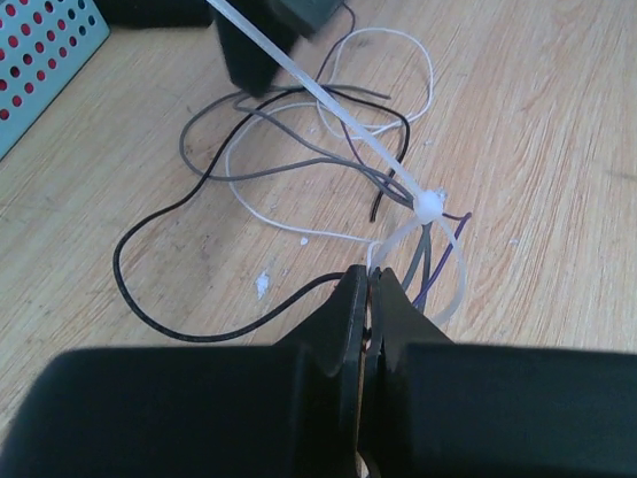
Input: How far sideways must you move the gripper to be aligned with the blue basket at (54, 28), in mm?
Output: It comes to 248 millimeters left.
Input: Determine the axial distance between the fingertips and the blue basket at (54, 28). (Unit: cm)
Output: Approx. 27.3 centimeters.
